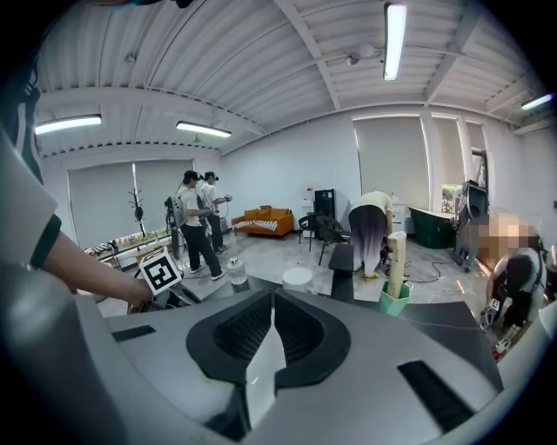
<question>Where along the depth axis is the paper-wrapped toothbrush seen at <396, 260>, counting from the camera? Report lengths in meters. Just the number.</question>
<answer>0.21</answer>
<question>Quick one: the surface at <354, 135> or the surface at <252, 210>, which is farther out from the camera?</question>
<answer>surface at <252, 210></answer>
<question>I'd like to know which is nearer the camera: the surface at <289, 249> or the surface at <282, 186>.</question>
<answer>surface at <289, 249></answer>
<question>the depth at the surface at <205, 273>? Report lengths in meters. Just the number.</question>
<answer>1.91</answer>
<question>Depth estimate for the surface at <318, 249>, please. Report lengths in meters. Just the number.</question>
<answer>2.25</answer>
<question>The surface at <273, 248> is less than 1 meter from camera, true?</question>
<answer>no</answer>
